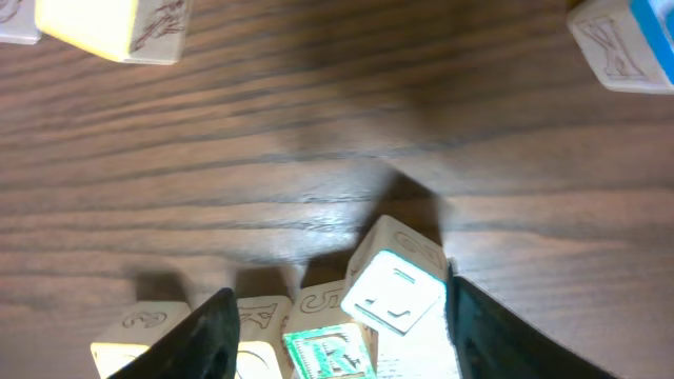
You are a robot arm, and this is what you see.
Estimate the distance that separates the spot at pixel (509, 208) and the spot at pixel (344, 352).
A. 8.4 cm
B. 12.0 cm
A.
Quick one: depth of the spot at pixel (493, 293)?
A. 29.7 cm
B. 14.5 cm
B.
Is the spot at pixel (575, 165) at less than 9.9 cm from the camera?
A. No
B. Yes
A.
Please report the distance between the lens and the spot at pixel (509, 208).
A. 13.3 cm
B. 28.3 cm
A.
